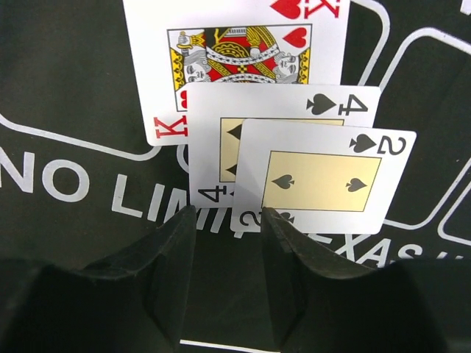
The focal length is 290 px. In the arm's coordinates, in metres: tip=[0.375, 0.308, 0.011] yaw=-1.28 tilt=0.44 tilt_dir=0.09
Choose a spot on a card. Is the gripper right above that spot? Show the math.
Card: at (185, 42)
Where the gripper would land: (227, 209)
Gap right in the picture ~ -0.018 m
Gap up in the picture ~ 0.080 m
Picture right, in the arm's axes = (cos(yaw), sin(yaw)) = (cos(-1.28), sin(-1.28)) = (0.287, -0.958)
Picture up, in the arm's axes = (-sin(yaw), cos(yaw)) = (0.958, 0.287)
Move = gap right * picture right + gap up * picture up = -0.018 * (0.287, -0.958) + 0.080 * (0.958, 0.287) = (0.071, 0.040) m
Target = tip + move = (0.375, 0.308) + (0.071, 0.040) = (0.446, 0.348) m
Distance to move = sqrt(0.071**2 + 0.040**2) = 0.081 m
Lined up (within 0.02 m)? 0.081 >= 0.02, so no
